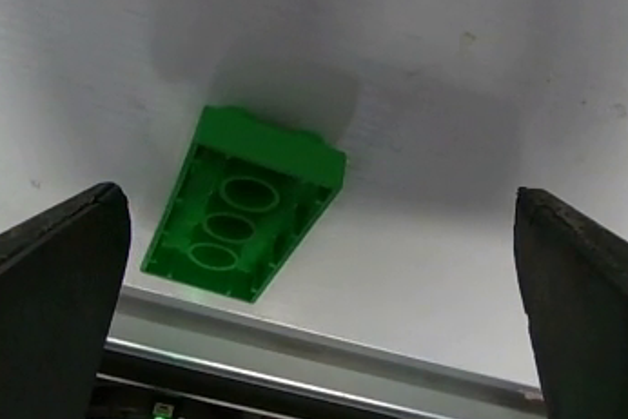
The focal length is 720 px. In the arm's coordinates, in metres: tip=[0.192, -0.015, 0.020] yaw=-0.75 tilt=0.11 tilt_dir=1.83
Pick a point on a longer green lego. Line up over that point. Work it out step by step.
Longer green lego: at (258, 180)
Spot straight below the gripper: (319, 193)
Error right in the image ≈ -0.013 m
Error up in the image ≈ 0.003 m
Image right, in the arm's axes = (cos(yaw), sin(yaw)) = (cos(-0.75), sin(-0.75)) = (0.732, -0.682)
Image up, in the arm's axes = (-sin(yaw), cos(yaw)) = (0.682, 0.732)
Move = error right * image right + error up * image up = -0.013 * (0.732, -0.682) + 0.003 * (0.682, 0.732) = (-0.007, 0.011) m
New position = tip + move = (0.192, -0.015) + (-0.007, 0.011) = (0.185, -0.004) m
Length of the move = sqrt((-0.007)^2 + 0.011^2) = 0.013 m
Lined up to begin with (within 0.02 m)? 0.013 < 0.02, so yes
